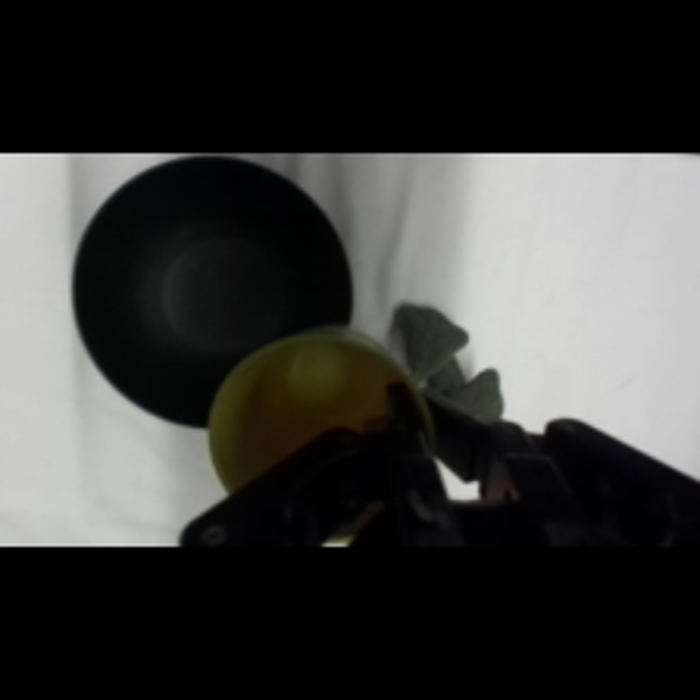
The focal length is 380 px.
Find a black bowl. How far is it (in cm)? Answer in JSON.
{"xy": [195, 267], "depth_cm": 29.2}
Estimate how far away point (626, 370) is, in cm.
43.1
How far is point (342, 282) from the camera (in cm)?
27.2
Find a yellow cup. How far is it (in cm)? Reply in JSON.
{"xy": [292, 392], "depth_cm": 19.0}
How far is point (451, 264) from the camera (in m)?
0.354
